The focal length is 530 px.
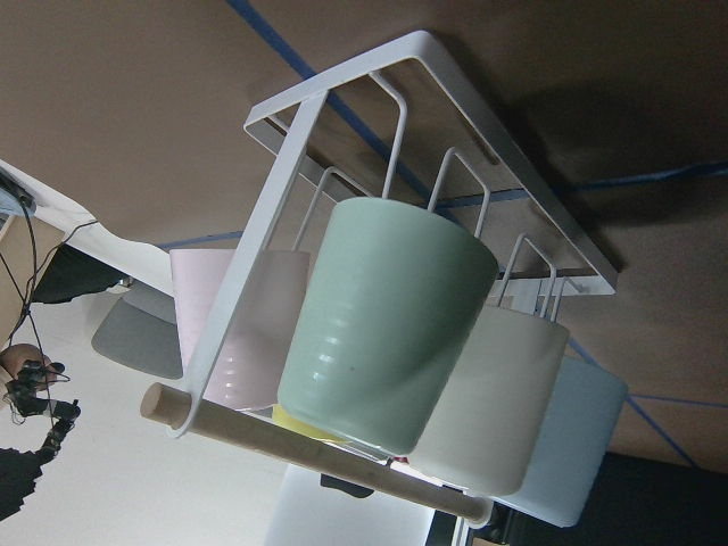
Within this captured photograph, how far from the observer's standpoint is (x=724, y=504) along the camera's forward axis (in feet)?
2.611

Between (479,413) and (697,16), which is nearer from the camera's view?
(697,16)

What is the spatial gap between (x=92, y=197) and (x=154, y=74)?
271 millimetres

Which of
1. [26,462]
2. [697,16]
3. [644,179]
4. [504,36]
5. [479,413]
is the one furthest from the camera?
[26,462]

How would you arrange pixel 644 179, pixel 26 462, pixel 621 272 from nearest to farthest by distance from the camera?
pixel 644 179
pixel 621 272
pixel 26 462

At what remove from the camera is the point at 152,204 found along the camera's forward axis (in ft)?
1.633

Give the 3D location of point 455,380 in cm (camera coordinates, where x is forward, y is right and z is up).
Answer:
(24.0, 4.1, -4.7)

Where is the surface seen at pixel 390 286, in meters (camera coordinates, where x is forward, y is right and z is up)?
(0.188, 0.009, -0.004)

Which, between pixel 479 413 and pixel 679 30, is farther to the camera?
pixel 479 413

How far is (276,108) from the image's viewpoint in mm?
282

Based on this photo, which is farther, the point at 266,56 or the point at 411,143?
the point at 411,143

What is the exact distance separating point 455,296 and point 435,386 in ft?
0.113

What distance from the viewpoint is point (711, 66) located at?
7.71 inches

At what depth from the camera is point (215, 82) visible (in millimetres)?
299

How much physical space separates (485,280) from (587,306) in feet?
0.818

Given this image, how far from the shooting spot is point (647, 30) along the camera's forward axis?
19.1 cm

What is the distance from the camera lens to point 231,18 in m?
0.250

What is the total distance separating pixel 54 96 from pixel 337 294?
0.987ft

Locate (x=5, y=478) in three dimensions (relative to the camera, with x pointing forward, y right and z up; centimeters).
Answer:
(102.3, -70.0, -39.4)

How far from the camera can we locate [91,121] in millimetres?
385

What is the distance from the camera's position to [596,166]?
0.267 metres

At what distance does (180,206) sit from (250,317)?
25.7 centimetres

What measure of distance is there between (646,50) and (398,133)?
0.103 m
